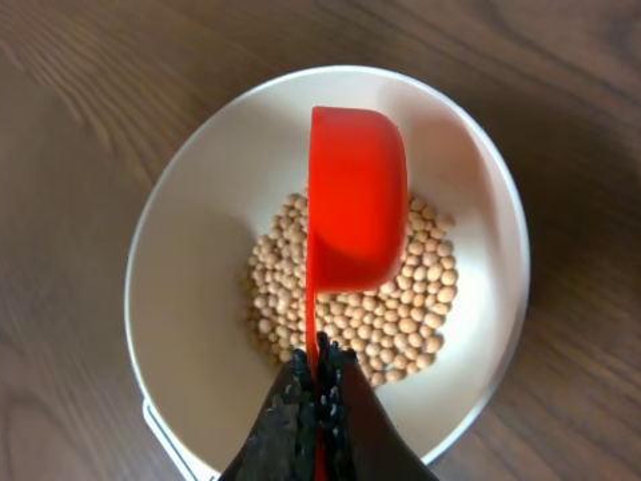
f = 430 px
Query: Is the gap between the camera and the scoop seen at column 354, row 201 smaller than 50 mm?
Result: No.
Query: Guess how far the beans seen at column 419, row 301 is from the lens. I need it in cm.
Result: Approximately 20.3 cm.
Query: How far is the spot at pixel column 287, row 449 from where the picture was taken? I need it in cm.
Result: Approximately 6.5 cm.
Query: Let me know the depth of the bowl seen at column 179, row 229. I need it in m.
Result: Approximately 0.216 m.
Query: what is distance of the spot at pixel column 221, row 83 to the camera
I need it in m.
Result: Approximately 0.354 m.
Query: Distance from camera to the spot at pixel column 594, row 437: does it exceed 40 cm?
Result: No.
